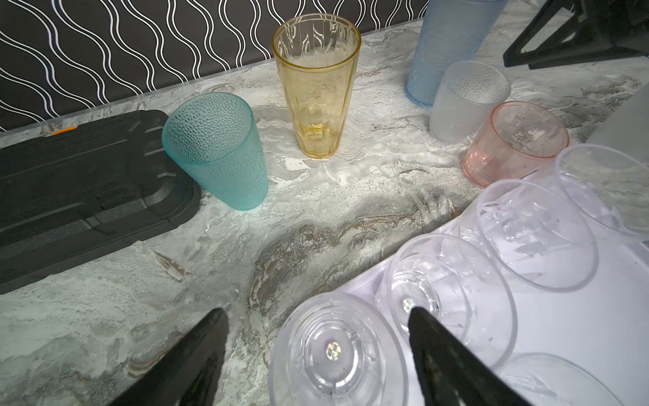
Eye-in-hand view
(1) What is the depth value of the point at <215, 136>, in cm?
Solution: 24.2 centimetres, roughly.
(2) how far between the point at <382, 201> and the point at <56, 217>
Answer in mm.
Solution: Somewhere around 337 millimetres.
